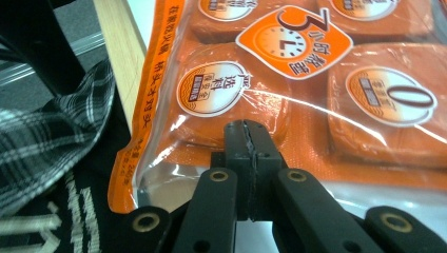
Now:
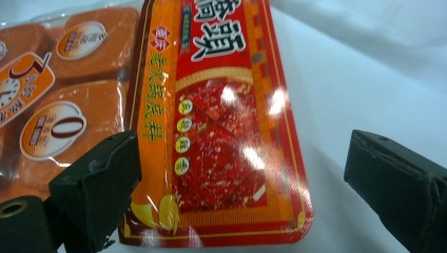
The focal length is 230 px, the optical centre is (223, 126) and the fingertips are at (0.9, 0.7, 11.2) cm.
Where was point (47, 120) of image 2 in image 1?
[374, 84]
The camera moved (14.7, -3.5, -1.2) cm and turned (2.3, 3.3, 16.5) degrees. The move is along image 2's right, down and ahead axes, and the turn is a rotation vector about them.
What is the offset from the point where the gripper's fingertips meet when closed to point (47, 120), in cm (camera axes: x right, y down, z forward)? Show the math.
Same point in image 1: (374, 84)
Lens distortion: small
Corrected for the turn = (374, 84) rotated by (-2.3, -3.3, -16.5) degrees = (339, 57)
Parallax in x = 339 − 47 = 292 px
Pixels from centre = 339 − 223 = 116 px
Depth = (focal length × move right − pixels from centre × move ahead) ÷ parallax = (230 × 14.7 − 116 × (-1.2)) ÷ 292 = (3381 − (-139.2)) ÷ 292 = 3520.2 ÷ 292 = 12.1 cm
Right of the camera = (x − centre x) × depth ÷ focal length = (47 − 223) × 12.1 ÷ 230 = -9.3 cm
Down from the camera = (y − centre y) × depth ÷ focal length = (120 − 126) × 12.1 ÷ 230 = -0.3 cm
From the fingertips = (right, down, depth) − fingertips = (-9.3, -0.3, 12.1) − (0.9, 0.7, 11.2) = (-10.2, -1.0, 0.9) cm
Between the fingers? no
